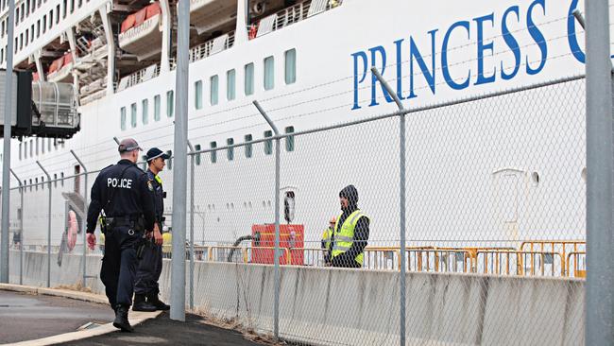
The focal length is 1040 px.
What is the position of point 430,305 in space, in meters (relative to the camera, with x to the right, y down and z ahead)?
(0.98, 1.06, 8.27)

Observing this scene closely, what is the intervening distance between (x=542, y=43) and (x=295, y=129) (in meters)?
9.05

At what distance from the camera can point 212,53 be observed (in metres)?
31.8

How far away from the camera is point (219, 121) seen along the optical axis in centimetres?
2952

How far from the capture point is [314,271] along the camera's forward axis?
10023mm

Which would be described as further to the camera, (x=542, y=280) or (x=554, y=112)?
(x=554, y=112)

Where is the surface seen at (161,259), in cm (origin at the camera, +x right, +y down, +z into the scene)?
(-161, 96, 1148)

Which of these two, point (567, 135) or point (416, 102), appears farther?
point (416, 102)

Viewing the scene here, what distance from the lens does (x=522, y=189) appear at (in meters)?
12.2

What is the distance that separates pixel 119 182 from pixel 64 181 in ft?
29.0

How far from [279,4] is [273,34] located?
4.66 m

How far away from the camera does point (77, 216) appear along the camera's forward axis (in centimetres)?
1783

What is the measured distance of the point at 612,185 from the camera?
18.9 feet

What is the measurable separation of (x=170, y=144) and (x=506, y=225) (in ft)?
72.1

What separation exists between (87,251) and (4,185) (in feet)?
12.4

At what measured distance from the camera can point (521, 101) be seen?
1427cm

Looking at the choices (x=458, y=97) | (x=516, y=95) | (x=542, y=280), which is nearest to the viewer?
(x=542, y=280)

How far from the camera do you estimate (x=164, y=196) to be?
11266mm

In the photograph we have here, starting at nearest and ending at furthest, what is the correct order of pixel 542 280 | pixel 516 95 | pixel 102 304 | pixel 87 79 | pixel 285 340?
pixel 542 280 < pixel 285 340 < pixel 102 304 < pixel 516 95 < pixel 87 79

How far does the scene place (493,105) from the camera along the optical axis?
15.6m

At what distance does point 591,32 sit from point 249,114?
22529 mm

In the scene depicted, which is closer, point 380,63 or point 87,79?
point 380,63

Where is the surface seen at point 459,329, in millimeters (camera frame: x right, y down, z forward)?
(1159, 1188, 7891)
